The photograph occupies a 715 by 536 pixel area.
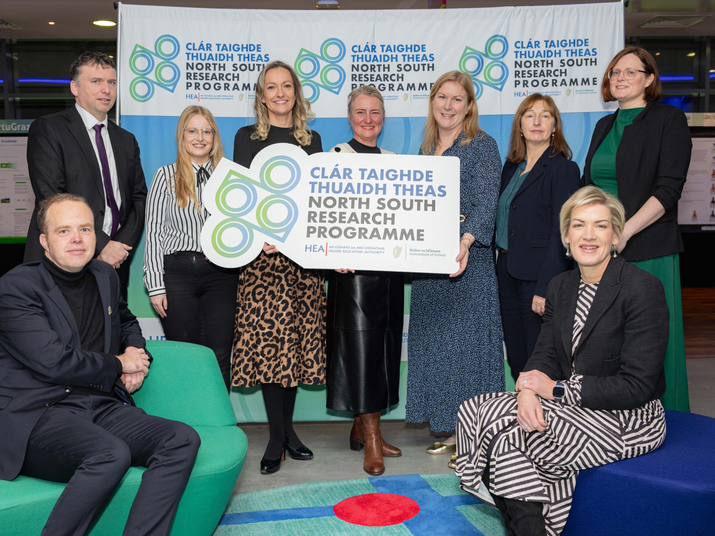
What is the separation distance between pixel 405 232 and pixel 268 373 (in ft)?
3.30

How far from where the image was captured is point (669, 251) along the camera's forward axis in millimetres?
3002

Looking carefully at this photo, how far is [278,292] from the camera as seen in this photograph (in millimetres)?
3126

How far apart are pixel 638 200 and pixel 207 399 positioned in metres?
2.26

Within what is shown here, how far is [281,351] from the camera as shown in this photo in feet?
10.2

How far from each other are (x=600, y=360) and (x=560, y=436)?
32cm

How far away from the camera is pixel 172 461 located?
6.65 ft

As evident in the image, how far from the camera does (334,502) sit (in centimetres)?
274

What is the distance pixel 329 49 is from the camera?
3906mm

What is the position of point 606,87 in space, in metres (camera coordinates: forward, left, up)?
(3.18, -1.30, 0.94)

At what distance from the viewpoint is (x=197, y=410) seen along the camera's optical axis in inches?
103

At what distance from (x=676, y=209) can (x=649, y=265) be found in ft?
1.04

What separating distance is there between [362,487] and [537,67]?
281 centimetres

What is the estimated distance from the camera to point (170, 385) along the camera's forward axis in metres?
2.64

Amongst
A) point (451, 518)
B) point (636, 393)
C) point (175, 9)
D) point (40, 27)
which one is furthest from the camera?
point (40, 27)

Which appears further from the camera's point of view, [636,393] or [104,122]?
[104,122]

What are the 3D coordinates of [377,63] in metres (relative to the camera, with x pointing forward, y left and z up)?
(3.92, -0.13, 1.33)

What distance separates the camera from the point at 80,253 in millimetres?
2203

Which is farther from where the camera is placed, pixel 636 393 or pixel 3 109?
pixel 3 109

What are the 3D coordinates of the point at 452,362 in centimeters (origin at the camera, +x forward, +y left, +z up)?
(326, -51, -51)

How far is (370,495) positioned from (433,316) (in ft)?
3.27

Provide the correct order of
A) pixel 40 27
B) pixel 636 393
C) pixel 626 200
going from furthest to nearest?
pixel 40 27 > pixel 626 200 > pixel 636 393

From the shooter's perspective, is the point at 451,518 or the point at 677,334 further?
the point at 677,334
